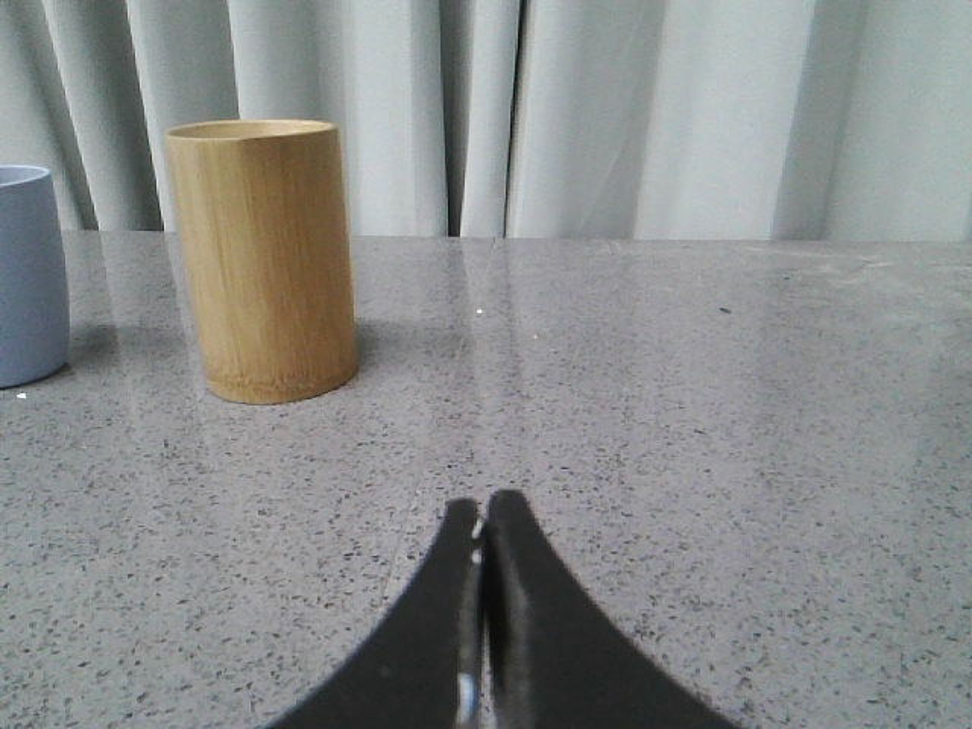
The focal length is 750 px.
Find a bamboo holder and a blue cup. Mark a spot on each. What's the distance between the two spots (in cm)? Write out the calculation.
Bamboo holder: pixel (258, 186), depth ≈ 32.8 cm
Blue cup: pixel (35, 327), depth ≈ 38.8 cm
Gap across the image ≈ 14.5 cm
Depth gap = 38.8 - 32.8 = 6.0 cm
Straight-line distance = √(gap across the image² + depth gap²) = √(14.5² + 6.0²) = 15.7 cm
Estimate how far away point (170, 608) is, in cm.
24.0
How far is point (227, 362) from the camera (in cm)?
36.4
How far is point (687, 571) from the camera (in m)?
0.254
